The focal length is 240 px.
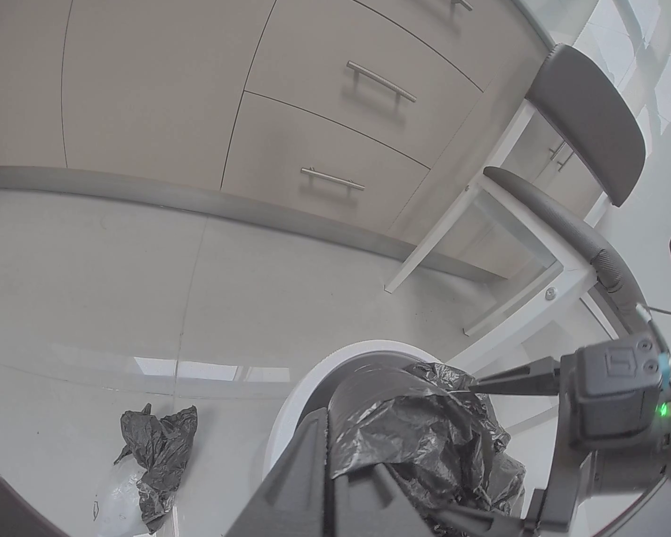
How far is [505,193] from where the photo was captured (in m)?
0.354

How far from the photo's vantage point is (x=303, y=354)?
45.0 cm

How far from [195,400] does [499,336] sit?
43.2 centimetres

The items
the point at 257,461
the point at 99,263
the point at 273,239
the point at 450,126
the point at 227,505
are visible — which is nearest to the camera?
the point at 227,505

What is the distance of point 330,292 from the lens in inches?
23.81

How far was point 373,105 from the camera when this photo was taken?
44.0cm

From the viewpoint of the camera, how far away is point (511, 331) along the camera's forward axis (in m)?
0.245

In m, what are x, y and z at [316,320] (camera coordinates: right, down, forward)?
(-0.041, 0.113, 0.524)

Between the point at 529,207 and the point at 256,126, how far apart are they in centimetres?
47.9

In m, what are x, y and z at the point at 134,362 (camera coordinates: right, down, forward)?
(-0.314, 0.142, 0.291)

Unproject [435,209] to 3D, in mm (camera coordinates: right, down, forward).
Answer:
(286, -171, 669)

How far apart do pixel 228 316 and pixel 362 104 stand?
19.22 inches

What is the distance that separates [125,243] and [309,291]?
1.429ft

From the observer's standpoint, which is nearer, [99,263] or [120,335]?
[120,335]

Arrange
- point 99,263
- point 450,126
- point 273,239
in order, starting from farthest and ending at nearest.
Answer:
point 273,239, point 450,126, point 99,263

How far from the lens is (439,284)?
902mm

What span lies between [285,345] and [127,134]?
53.0cm

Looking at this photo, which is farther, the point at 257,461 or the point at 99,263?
the point at 99,263

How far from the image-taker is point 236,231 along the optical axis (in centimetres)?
60.3

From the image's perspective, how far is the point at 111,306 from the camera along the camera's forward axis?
32.7cm

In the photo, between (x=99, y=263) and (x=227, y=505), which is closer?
(x=227, y=505)

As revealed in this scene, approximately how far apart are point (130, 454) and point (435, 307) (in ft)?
2.775

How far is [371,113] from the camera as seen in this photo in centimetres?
45.1
